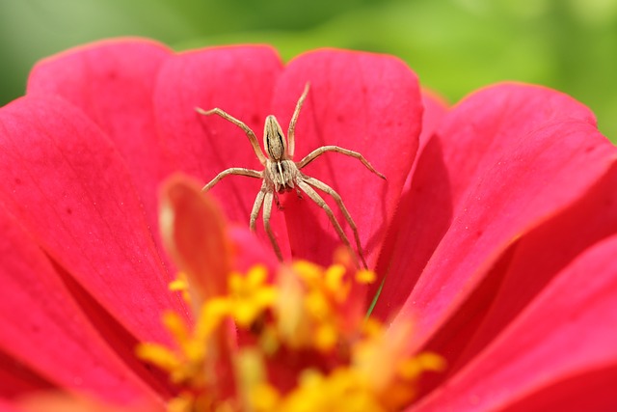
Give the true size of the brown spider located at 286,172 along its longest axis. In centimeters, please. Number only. 2.6
